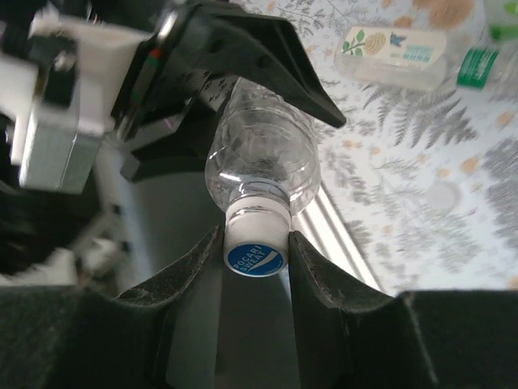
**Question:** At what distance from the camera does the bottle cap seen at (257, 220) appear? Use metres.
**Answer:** 0.137 m.

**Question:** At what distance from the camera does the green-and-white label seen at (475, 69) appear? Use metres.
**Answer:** 0.329 m.

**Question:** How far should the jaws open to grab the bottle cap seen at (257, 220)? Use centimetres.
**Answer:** 2.7 cm.

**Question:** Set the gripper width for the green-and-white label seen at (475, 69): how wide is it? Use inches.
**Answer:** 1.1 in.

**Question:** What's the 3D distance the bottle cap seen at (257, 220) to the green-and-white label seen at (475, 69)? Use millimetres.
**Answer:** 328 mm.

